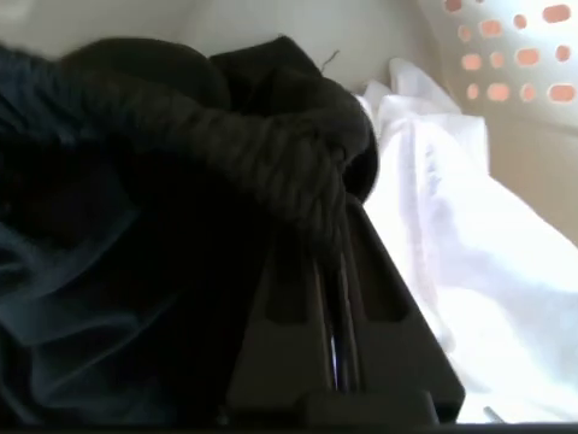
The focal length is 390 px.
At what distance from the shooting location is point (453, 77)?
42.4 centimetres

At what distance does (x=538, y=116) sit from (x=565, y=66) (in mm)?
44

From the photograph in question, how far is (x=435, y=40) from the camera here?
1.370 feet

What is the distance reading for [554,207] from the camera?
12.27 inches

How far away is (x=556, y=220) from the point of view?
0.306 meters

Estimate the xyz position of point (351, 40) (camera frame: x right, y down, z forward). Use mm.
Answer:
(65, -183, 402)

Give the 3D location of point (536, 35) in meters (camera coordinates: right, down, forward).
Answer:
(0.213, -0.156, 0.330)

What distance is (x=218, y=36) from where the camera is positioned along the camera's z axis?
378mm

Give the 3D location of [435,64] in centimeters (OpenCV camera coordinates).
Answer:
(16.2, -16.8, 42.7)

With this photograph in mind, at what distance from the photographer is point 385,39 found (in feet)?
1.353

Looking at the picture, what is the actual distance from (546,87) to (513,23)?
0.211 ft

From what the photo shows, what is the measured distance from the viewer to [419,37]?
0.417 meters

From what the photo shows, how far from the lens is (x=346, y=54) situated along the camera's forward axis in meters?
0.401

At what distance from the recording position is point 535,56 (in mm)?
339
